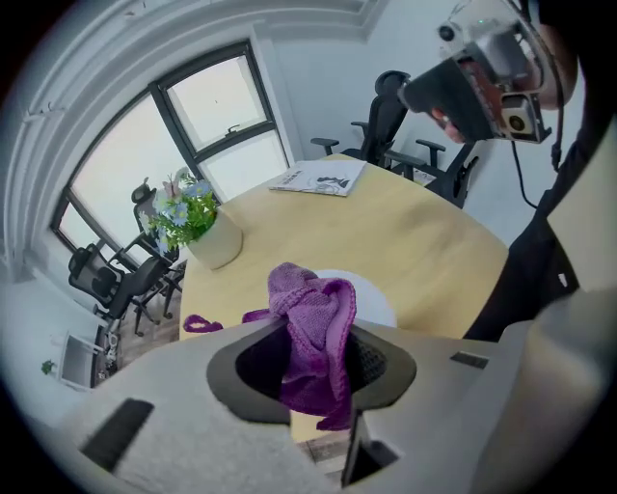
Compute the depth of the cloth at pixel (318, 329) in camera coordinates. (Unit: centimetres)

7.4 centimeters from the camera.

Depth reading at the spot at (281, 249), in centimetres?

Somewhere near 26.2 centimeters.

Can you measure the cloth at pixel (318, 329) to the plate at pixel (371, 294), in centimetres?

roughly 11.5 centimeters

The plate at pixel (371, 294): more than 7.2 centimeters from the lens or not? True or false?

True.

